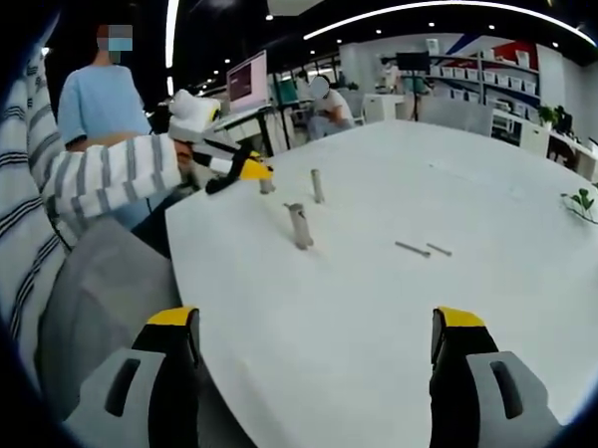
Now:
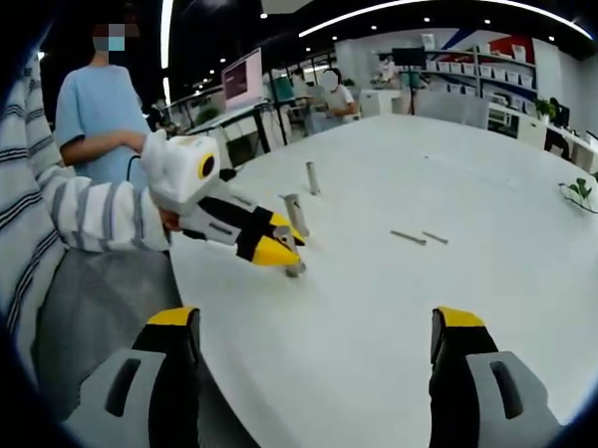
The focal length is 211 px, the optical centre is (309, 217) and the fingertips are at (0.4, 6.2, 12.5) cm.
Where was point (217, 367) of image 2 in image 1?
[216, 367]
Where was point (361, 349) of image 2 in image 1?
[362, 356]
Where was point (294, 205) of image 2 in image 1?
[299, 215]
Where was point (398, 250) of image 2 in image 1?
[402, 261]
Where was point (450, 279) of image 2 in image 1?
[453, 290]
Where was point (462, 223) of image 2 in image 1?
[465, 234]
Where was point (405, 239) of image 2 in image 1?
[409, 251]
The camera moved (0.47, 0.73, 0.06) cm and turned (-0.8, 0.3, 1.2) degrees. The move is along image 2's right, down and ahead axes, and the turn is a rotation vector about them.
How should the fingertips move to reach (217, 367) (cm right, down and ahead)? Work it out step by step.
In image 1: (216, 367)
Lens distortion: too large to triangulate
Depth ≈ 15.7 cm
Right of the camera ≈ -9.3 cm
Down from the camera ≈ 15.1 cm
From the fingertips = (right, down, depth) - fingertips = (-9.3, 15.1, 15.7) - (0.4, 6.2, 12.5) = (-9.7, 8.9, 3.2) cm
Between the fingers? no
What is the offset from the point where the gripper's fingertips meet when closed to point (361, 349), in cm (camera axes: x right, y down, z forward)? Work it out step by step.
In image 1: (362, 356)
Lens distortion: too large to triangulate
Depth ≈ 15.8 cm
Right of the camera ≈ 4.6 cm
Down from the camera ≈ 11.8 cm
From the fingertips = (right, down, depth) - fingertips = (4.6, 11.8, 15.8) - (0.4, 6.2, 12.5) = (4.2, 5.6, 3.3) cm
Between the fingers? no
